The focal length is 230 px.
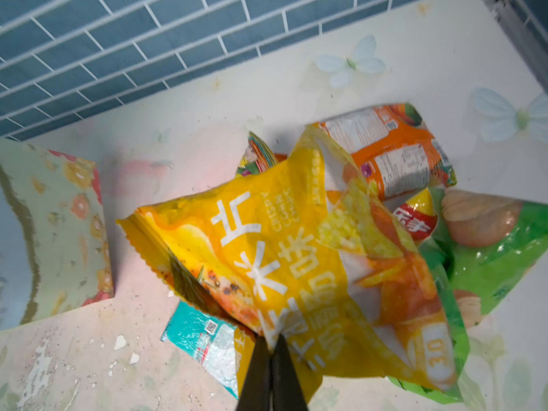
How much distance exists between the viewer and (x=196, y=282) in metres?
0.091

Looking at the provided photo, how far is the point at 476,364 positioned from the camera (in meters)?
0.234

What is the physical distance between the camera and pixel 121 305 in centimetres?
35.0

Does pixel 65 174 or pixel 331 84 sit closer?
pixel 65 174

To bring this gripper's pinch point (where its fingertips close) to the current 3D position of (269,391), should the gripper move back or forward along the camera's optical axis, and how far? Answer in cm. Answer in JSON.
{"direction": "back", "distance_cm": 2.6}

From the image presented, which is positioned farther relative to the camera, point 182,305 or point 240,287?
point 182,305

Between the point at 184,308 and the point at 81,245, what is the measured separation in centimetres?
16.7

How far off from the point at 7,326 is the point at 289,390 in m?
0.336

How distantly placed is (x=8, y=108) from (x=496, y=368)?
96.0cm

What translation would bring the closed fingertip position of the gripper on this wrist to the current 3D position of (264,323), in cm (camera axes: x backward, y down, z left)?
(1.2, -1.5, 0.0)

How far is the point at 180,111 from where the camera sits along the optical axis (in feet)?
1.544

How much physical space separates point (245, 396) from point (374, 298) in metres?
0.052

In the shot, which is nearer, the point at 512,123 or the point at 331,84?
the point at 512,123

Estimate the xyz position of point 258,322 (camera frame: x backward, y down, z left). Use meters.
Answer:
(-0.085, 0.041, 0.006)

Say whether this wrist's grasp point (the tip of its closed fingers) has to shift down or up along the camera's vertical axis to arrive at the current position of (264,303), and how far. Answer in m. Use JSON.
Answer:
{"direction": "up", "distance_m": 0.022}

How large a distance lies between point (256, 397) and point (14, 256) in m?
0.305

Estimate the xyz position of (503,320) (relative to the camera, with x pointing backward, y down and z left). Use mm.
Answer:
(-242, 112, -238)

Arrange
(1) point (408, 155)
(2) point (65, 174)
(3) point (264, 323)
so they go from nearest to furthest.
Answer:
(3) point (264, 323)
(1) point (408, 155)
(2) point (65, 174)

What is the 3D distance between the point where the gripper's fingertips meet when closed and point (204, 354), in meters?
0.216

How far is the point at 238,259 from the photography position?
8.2 cm

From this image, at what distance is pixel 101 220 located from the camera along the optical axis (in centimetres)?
35.6

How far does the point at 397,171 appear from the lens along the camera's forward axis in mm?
274

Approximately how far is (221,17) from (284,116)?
0.677 ft

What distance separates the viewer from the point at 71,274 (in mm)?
283

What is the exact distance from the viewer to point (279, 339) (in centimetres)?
7.9

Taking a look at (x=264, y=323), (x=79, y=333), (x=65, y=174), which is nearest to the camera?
(x=264, y=323)

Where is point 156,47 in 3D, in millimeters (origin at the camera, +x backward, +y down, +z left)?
(-452, -284, 228)
